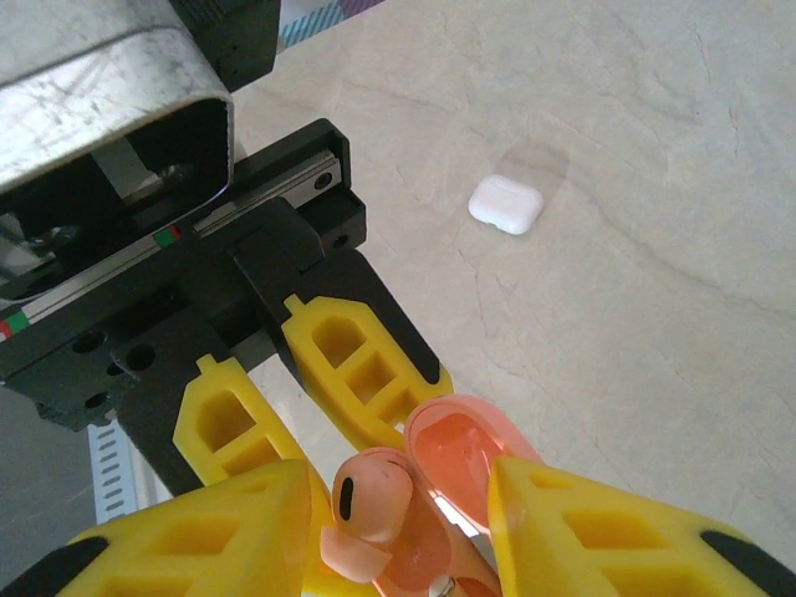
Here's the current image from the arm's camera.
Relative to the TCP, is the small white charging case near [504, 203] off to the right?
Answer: Yes.
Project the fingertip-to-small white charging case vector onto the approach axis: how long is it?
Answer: ~342 millimetres.
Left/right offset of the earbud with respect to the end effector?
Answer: 5 millimetres left.
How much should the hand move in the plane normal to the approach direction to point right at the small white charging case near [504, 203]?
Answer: 92 millimetres right, 37 millimetres down.
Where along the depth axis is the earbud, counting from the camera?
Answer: ~89 millimetres.
